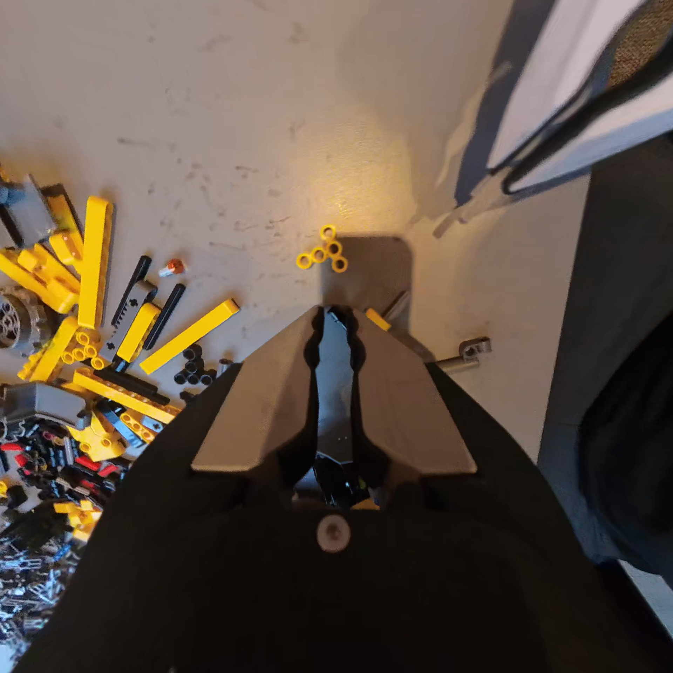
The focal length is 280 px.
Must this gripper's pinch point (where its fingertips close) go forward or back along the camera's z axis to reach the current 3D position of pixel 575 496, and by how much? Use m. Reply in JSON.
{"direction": "forward", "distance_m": 0.137}

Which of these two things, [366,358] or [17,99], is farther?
[17,99]

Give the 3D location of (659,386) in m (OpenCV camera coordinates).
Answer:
(0.252, 0.039, 0.220)

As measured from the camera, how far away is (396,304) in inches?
5.83

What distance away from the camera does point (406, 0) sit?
11.4 centimetres

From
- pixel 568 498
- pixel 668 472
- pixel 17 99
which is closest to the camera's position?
pixel 17 99

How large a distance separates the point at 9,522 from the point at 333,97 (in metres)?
0.364

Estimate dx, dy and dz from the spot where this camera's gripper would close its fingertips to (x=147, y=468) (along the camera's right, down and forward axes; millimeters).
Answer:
(-43, 45, -88)

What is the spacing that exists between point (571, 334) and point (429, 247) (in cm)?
19.2

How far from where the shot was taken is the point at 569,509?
0.297 m

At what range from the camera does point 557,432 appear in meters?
0.275

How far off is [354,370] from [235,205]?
103mm

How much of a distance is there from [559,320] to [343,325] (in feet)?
0.375

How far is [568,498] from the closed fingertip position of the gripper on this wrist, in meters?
0.333

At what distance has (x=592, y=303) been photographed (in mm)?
232

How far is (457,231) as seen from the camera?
0.459 ft

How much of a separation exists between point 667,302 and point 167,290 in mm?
361

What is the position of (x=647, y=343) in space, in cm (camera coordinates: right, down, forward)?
(25.5, 0.6, 23.1)

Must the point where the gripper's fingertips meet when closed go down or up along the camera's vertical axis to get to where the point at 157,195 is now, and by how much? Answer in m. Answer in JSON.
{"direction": "up", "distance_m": 0.057}

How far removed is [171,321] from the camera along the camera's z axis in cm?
16.5

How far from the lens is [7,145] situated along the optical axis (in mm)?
141

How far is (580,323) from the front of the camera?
240 millimetres

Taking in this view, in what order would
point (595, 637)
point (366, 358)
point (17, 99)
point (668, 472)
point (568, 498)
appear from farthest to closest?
1. point (568, 498)
2. point (668, 472)
3. point (17, 99)
4. point (366, 358)
5. point (595, 637)

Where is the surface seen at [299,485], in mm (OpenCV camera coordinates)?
(-25, 103, 195)

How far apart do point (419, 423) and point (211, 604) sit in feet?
0.179

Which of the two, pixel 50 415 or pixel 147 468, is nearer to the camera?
pixel 147 468

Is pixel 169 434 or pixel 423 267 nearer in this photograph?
pixel 169 434
